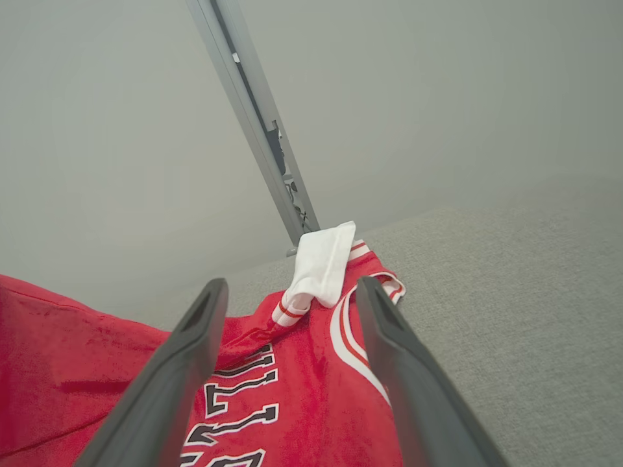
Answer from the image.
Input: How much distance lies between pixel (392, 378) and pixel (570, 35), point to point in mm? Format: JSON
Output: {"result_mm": 713}
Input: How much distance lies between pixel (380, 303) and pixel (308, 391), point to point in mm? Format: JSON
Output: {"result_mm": 147}
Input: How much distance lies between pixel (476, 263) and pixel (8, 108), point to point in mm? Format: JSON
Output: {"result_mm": 772}
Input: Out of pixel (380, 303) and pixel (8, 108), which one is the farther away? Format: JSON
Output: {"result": "pixel (8, 108)"}
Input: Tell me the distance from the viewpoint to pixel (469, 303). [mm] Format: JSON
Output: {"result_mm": 249}
